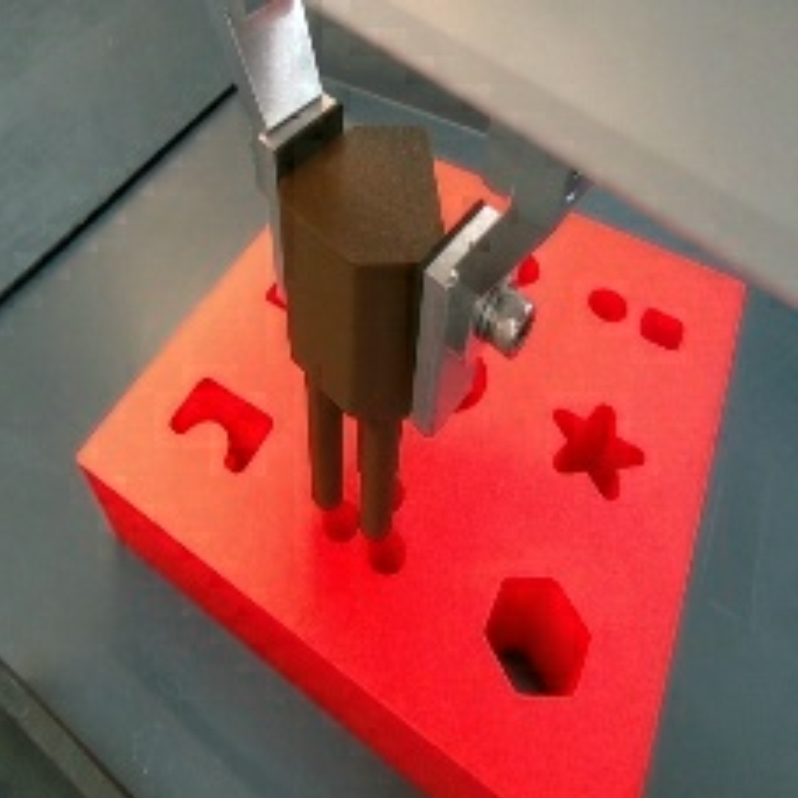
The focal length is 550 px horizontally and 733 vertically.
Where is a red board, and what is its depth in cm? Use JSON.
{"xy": [551, 526], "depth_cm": 20.6}
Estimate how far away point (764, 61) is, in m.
0.05
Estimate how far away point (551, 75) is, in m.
0.07
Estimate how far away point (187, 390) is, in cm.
24.6
